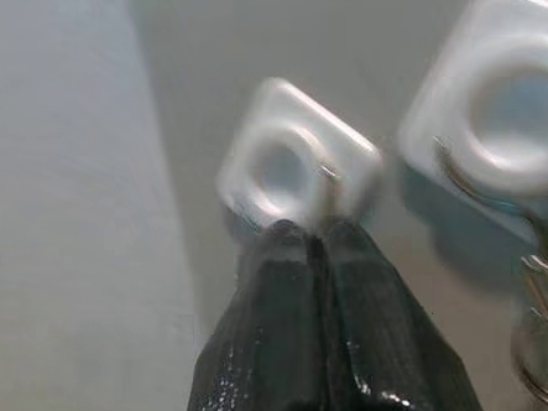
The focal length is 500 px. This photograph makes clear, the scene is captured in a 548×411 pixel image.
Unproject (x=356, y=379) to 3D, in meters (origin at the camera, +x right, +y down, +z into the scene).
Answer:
(0.010, 0.021, 0.060)

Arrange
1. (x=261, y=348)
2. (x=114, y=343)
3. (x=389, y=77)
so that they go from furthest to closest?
(x=114, y=343), (x=389, y=77), (x=261, y=348)

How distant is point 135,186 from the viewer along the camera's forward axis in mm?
193

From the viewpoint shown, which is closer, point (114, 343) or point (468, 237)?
point (468, 237)

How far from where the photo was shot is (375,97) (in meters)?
0.117

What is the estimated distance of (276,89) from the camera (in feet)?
0.440

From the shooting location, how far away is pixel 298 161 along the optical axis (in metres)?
0.132

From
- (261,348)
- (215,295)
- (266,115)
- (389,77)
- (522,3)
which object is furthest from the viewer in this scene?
(215,295)

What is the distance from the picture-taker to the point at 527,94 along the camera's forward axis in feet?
0.313

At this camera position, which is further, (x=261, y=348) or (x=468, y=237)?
(x=468, y=237)

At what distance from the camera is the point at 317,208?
12.8cm

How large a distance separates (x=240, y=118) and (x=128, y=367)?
0.404 ft

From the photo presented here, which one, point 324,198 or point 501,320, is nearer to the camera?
point 501,320

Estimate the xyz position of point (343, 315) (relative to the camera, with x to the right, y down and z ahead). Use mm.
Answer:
(9, 15, 67)

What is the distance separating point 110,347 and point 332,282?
0.567 feet

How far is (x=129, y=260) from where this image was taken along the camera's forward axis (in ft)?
0.662

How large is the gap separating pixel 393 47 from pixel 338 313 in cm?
6.9

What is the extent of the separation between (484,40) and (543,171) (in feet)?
0.093

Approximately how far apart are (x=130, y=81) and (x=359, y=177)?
0.350ft

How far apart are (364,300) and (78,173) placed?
7.14 inches

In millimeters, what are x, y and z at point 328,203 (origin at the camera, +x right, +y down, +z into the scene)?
(14, 0, 127)

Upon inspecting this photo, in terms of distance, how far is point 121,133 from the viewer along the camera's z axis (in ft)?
0.639

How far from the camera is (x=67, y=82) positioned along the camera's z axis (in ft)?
0.707
